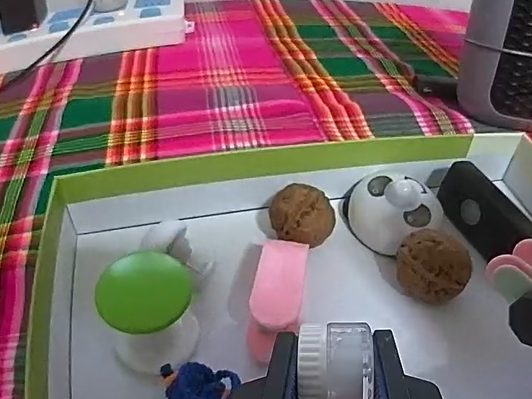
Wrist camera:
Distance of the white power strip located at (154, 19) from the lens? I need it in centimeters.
About 31.1 cm from the camera.
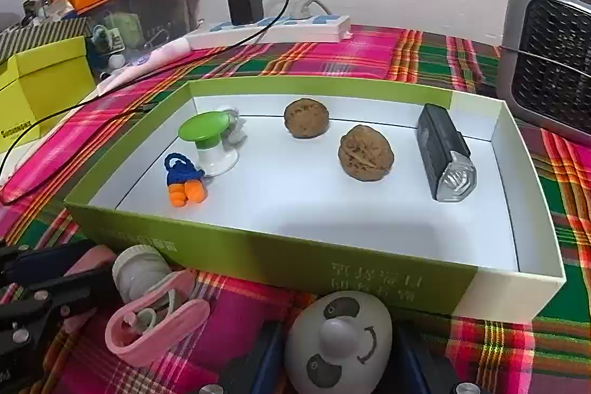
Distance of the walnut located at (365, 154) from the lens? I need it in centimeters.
About 16.7 cm from the camera.
